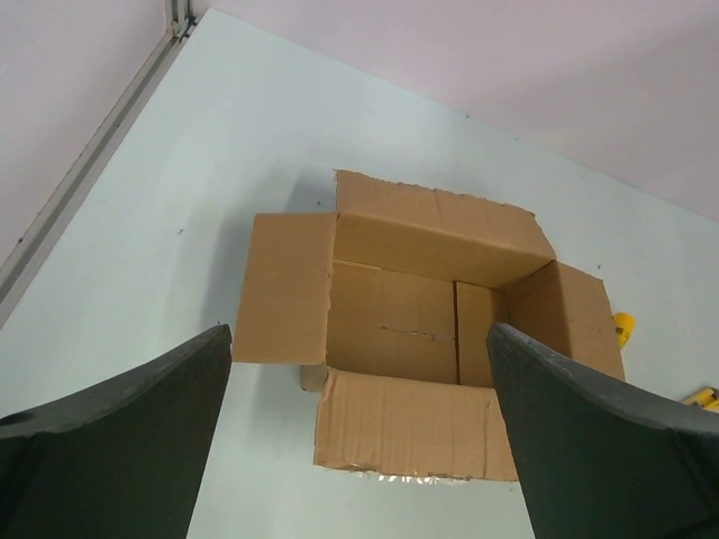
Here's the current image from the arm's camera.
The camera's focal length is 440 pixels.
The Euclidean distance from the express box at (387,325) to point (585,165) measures 0.505 metres.
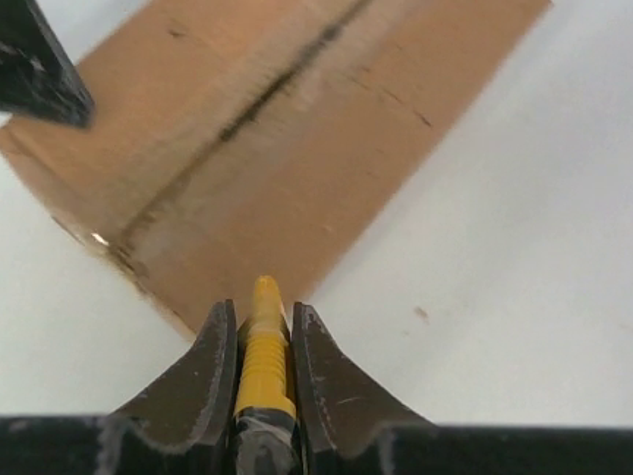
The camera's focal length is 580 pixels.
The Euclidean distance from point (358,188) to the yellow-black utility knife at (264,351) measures 0.176 metres.
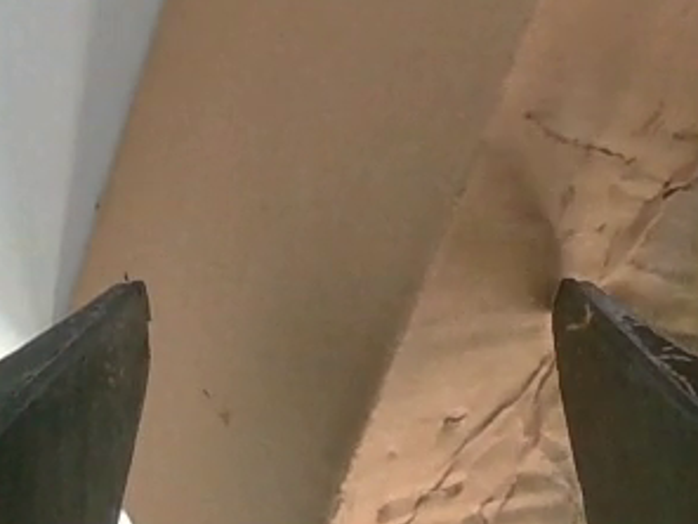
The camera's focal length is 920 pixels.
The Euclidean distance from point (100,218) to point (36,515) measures 0.119 metres.
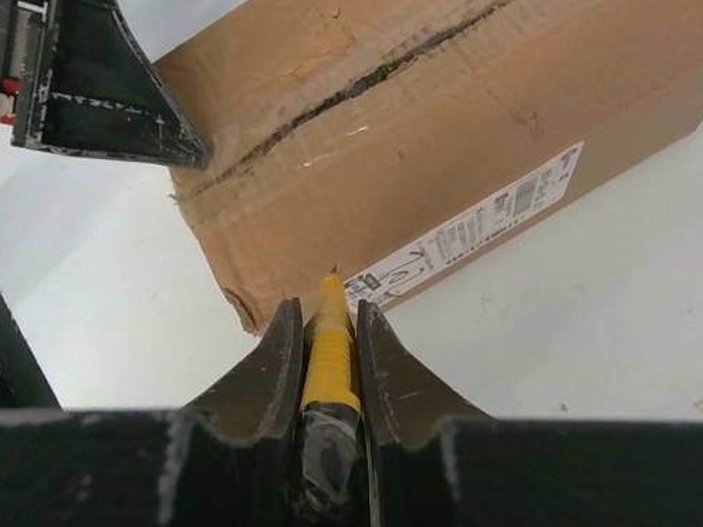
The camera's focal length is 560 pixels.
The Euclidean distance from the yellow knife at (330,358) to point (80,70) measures 0.188 metres.
